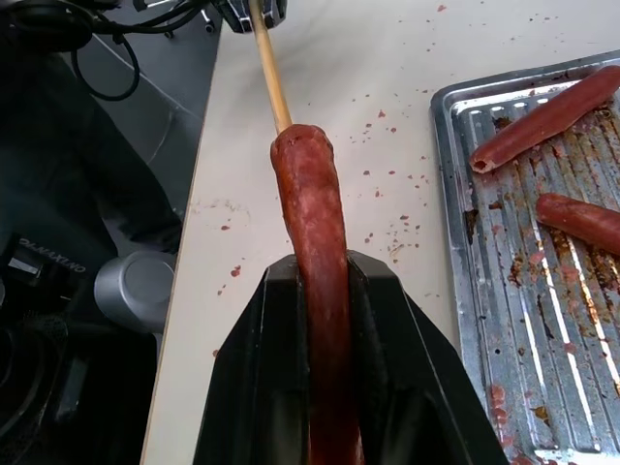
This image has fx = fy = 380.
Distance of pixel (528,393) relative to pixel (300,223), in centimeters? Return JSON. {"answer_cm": 13.3}
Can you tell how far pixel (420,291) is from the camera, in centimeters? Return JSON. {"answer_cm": 19.5}
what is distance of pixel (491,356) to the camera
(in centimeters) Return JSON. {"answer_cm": 16.6}
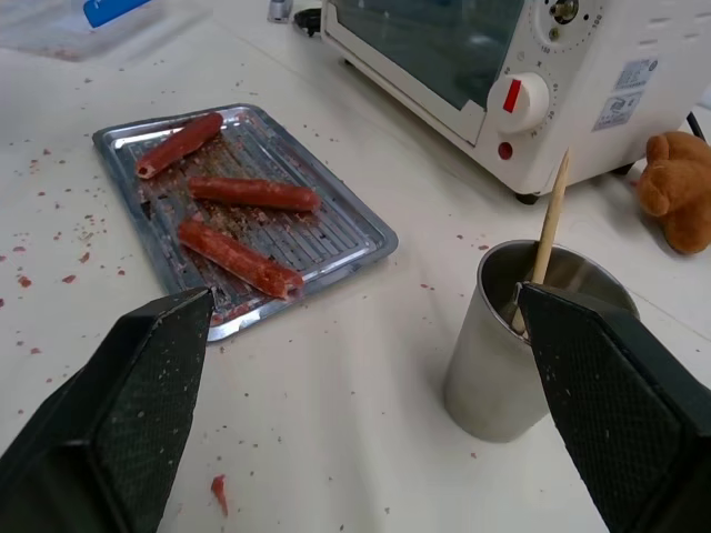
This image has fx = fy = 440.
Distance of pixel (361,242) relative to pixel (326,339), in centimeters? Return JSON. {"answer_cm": 7.8}
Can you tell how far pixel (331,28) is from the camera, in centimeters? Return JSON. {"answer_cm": 48.9}
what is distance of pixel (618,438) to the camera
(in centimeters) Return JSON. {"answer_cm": 6.7}
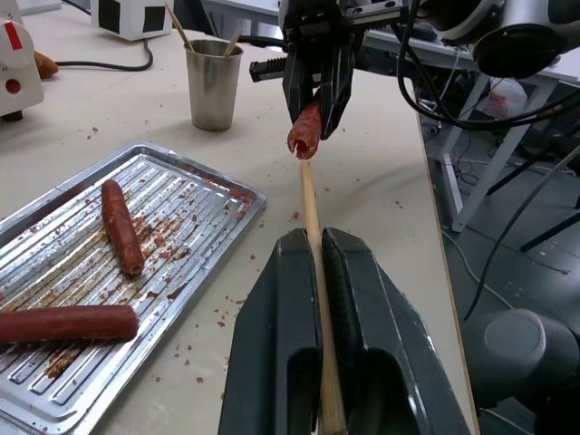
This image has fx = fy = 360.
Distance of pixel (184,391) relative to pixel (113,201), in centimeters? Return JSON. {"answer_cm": 15.2}
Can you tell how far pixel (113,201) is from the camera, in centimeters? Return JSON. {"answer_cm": 26.7}
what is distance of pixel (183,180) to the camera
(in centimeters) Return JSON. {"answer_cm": 32.4}
